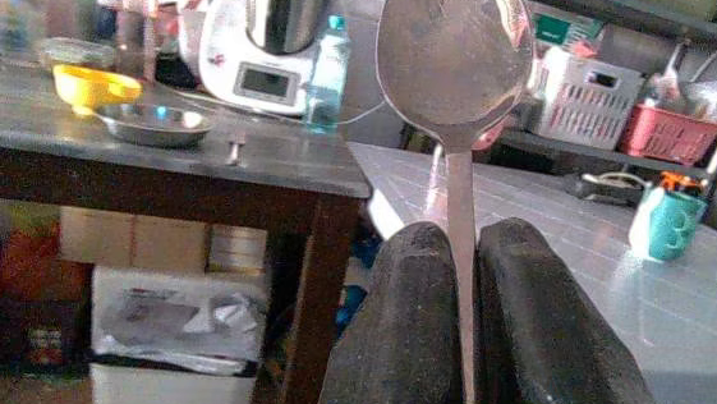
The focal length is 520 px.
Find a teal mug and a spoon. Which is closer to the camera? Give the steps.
Teal mug: pixel (669, 215), depth: about 72.8 cm
Spoon: pixel (455, 46), depth: about 12.8 cm
Depths: 12.8 < 72.8
Closer to the camera: spoon
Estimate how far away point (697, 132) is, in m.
1.285
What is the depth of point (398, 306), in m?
0.069
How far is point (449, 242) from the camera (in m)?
0.092
